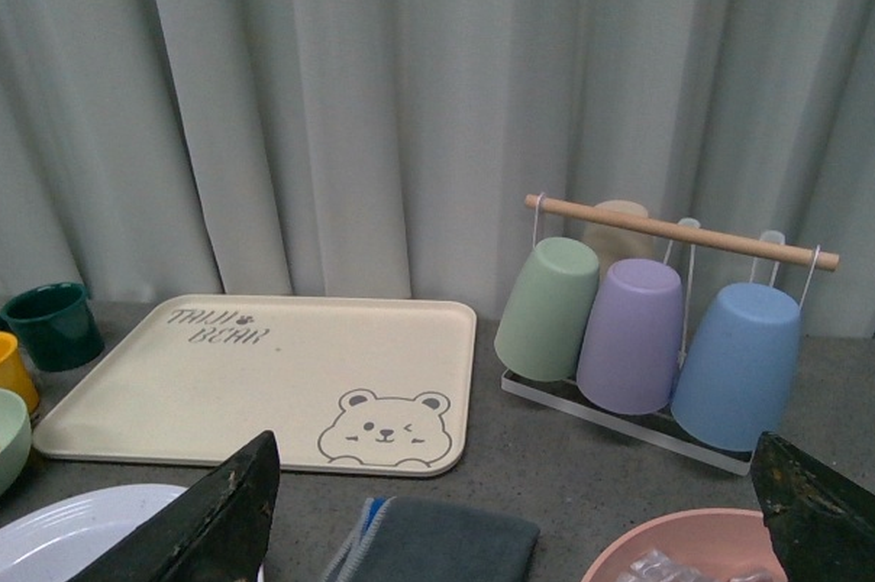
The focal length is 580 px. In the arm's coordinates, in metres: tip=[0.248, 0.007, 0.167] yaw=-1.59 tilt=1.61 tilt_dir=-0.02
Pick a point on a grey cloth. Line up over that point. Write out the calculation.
Grey cloth: pixel (425, 578)
Where the gripper would land: below the picture
Error right in the picture ≈ -0.036 m
Error up in the picture ≈ 0.173 m
Picture right, in the arm's axes = (cos(yaw), sin(yaw)) = (cos(-1.59), sin(-1.59)) = (-0.019, -1.000)
Picture up, in the arm's axes = (-sin(yaw), cos(yaw)) = (1.000, -0.019)
Move = error right * picture right + error up * picture up = -0.036 * (-0.019, -1.000) + 0.173 * (1.000, -0.019) = (0.174, 0.033) m
Target = tip + move = (0.248, 0.007) + (0.174, 0.033) = (0.422, 0.040) m
Length of the move = sqrt(0.174^2 + 0.033^2) = 0.177 m
Lined up before the move (within 0.02 m)? 0.177 >= 0.02, so no
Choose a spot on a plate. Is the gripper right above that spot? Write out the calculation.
Plate: pixel (45, 547)
Where the gripper would land: below the picture
Error right in the picture ≈ -0.307 m
Error up in the picture ≈ 0.203 m
Picture right, in the arm's axes = (cos(yaw), sin(yaw)) = (cos(-1.59), sin(-1.59)) = (-0.019, -1.000)
Picture up, in the arm's axes = (-sin(yaw), cos(yaw)) = (1.000, -0.019)
Move = error right * picture right + error up * picture up = -0.307 * (-0.019, -1.000) + 0.203 * (1.000, -0.019) = (0.209, 0.303) m
Target = tip + move = (0.248, 0.007) + (0.209, 0.303) = (0.457, 0.310) m
Length of the move = sqrt(0.209^2 + 0.303^2) = 0.368 m
Lined up (within 0.02 m)? 0.368 >= 0.02, so no
